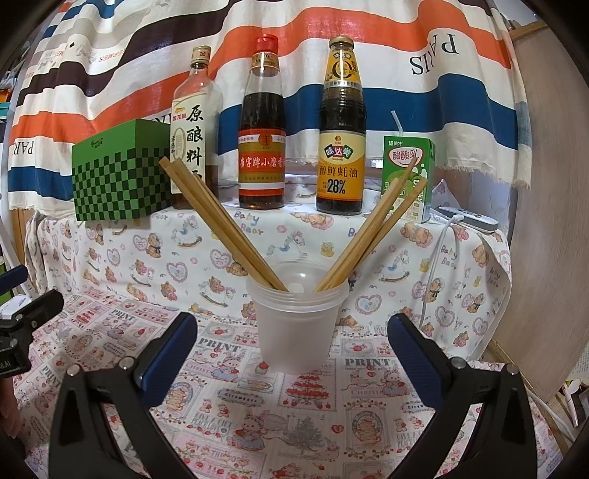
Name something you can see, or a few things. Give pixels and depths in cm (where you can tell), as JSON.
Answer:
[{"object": "carton", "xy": [397, 167], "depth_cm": 24.8}, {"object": "chopsticks", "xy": [220, 225], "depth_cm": 16.9}, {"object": "box", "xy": [118, 177], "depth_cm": 21.8}, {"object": "cup", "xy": [297, 320], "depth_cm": 17.6}, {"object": "white cable", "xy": [437, 254]}]

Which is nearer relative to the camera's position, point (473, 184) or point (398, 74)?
point (398, 74)

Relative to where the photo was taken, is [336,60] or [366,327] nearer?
[336,60]

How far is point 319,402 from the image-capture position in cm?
17.1

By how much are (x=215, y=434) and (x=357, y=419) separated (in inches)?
4.74

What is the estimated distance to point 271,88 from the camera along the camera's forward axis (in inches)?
9.21

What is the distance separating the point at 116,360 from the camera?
177 mm

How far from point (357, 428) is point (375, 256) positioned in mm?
185

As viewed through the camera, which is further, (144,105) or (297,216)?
(144,105)

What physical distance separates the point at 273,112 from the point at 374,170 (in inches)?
7.23

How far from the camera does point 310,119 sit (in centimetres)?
25.8

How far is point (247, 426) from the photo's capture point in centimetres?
14.1

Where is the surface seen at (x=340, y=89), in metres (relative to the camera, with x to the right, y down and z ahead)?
(0.055, -0.184, 0.209)

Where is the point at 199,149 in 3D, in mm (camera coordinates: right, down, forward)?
(-120, -129, 253)

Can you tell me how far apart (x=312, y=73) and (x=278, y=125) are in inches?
3.61

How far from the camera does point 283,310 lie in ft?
0.561

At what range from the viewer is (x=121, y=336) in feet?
0.715

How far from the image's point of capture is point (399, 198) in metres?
0.259
